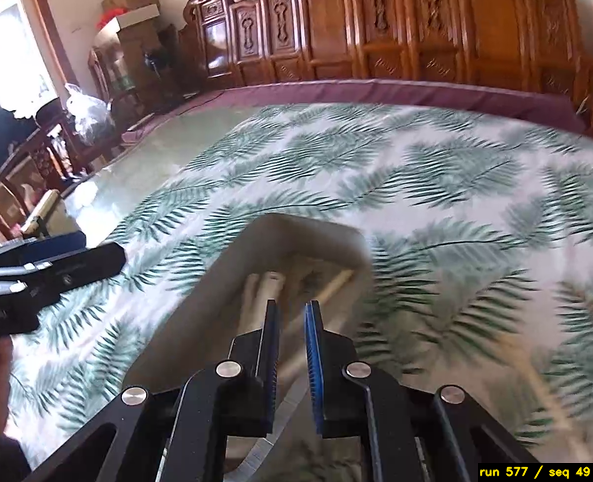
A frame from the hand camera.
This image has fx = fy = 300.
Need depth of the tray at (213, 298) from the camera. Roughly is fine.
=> 10 inches
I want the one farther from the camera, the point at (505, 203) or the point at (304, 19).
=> The point at (304, 19)
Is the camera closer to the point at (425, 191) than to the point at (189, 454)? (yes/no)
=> No
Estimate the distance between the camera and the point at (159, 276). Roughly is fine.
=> 13 inches
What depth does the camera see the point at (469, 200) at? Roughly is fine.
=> 12 inches
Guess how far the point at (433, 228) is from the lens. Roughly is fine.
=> 12 inches
